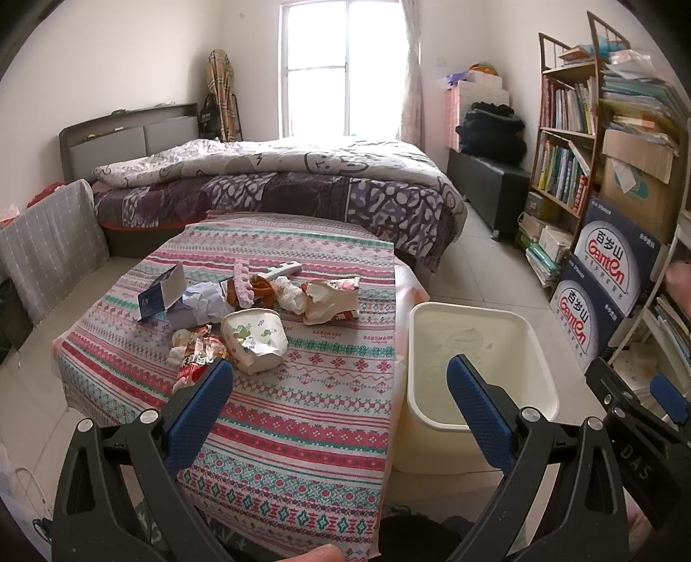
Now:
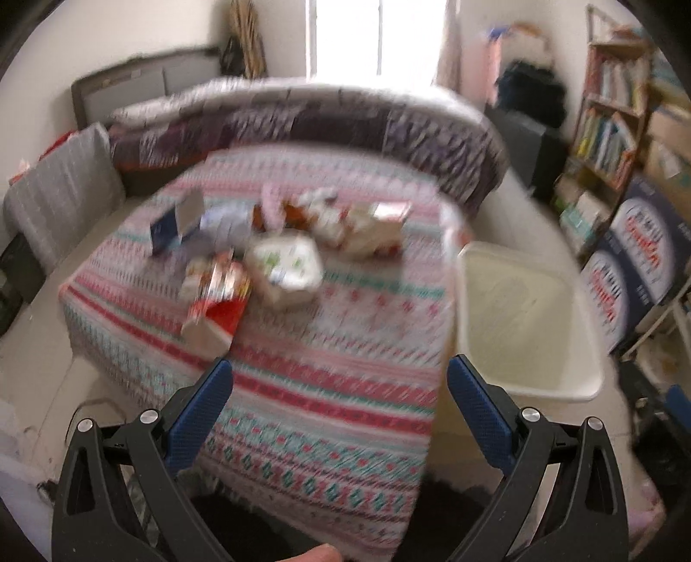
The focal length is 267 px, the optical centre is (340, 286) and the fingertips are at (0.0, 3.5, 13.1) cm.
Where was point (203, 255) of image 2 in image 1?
[186, 328]
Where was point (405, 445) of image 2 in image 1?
[362, 478]
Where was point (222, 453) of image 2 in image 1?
[210, 489]
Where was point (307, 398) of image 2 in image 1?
[277, 443]
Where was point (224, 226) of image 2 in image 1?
[203, 301]
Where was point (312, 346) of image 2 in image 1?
[280, 401]
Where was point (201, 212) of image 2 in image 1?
[183, 288]
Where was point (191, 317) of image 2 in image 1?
[179, 379]
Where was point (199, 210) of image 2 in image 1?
[181, 286]
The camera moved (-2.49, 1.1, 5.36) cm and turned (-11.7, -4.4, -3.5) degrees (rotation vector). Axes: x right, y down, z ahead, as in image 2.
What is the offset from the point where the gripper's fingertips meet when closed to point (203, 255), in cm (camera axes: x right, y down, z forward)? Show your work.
Match in image 1: (186, 328)
Lens distortion: too large to triangulate
Depth ~ 31.1 cm
Right of the camera ~ -17.8 cm
Down from the camera ~ -4.0 cm
From the fingertips = (right, down, depth) - fingertips = (-17.8, -4.0, 31.1) - (0.0, 3.5, 13.1) = (-17.8, -7.5, 18.0) cm
Is that point where the fingertips would close? no
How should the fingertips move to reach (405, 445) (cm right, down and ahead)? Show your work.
Match in image 1: (362, 478)
Lens distortion: too large to triangulate
Depth ~ 18.3 cm
Right of the camera ~ 5.2 cm
Down from the camera ~ 12.8 cm
From the fingertips = (right, down, depth) - fingertips = (5.2, 12.8, 18.3) - (0.0, 3.5, 13.1) = (5.2, 9.3, 5.2) cm
Is that point where the fingertips would close? no
